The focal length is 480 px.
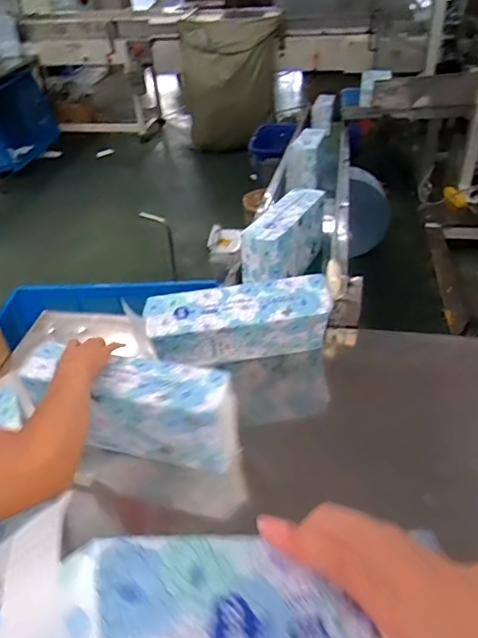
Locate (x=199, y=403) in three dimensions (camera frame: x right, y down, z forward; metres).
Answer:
(-0.061, 0.129, 0.731)

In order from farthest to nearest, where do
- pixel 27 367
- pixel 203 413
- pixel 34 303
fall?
pixel 34 303 → pixel 27 367 → pixel 203 413

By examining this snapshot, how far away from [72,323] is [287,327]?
0.542m

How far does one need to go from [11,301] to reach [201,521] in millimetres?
1292

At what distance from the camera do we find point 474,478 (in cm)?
108.4

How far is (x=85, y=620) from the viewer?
0.182 meters

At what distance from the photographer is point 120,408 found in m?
0.769

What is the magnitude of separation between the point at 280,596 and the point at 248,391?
0.766 m

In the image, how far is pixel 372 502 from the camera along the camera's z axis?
1.134 meters

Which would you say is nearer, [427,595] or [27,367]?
[427,595]

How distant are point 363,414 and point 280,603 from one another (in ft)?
3.199

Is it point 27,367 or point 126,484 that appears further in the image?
point 126,484

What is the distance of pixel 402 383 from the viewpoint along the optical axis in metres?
1.120

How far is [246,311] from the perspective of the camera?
88.7 centimetres

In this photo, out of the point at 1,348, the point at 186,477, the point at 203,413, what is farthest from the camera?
the point at 1,348

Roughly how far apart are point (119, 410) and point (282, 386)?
393 millimetres

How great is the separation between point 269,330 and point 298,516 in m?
0.421

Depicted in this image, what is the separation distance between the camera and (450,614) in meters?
0.294

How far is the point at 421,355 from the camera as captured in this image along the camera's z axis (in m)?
1.078

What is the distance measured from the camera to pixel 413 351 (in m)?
1.082

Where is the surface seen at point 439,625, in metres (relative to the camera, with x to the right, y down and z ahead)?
(0.120, 0.184, 0.288)

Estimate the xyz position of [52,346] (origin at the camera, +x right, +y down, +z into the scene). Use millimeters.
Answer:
(-330, 49, 850)

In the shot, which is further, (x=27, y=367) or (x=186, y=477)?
(x=186, y=477)
